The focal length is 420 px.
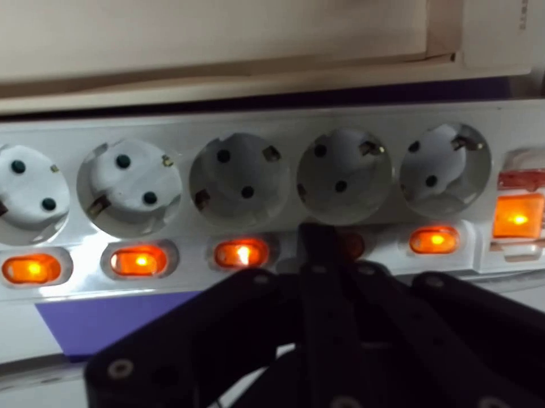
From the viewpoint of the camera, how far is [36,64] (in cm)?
17.0

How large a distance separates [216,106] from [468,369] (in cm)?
13.1

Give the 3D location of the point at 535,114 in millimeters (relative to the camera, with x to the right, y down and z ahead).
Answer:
(104, -36, 174)

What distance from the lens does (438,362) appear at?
83 millimetres

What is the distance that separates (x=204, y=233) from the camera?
16.6 centimetres

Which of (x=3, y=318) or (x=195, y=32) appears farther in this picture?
(x=3, y=318)

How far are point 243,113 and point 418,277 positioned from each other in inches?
3.29

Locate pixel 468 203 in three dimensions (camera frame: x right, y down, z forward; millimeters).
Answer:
(83, 0, 183)

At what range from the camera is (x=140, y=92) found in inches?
6.24

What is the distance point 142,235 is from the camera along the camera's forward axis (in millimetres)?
163

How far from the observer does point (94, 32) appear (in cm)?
17.0

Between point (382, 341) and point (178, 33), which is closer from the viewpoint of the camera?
point (382, 341)

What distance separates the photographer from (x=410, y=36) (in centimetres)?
19.3

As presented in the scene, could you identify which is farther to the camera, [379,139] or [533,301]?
[533,301]

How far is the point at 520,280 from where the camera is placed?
0.748 feet

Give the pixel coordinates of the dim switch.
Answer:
(353, 246)

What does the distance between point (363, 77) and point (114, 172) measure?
0.359ft

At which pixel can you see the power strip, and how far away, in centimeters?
[185, 226], 16.5 centimeters

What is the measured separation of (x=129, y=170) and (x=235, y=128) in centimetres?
5.0
